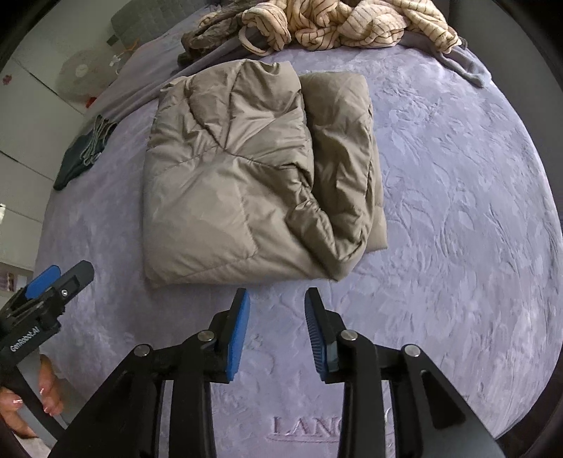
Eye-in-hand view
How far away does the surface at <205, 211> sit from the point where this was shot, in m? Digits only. 0.177
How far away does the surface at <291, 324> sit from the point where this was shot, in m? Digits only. 0.227
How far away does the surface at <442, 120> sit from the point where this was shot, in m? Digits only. 0.231
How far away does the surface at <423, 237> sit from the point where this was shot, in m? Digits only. 0.213
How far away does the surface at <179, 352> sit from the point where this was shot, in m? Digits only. 0.069
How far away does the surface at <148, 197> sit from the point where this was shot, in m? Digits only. 0.218
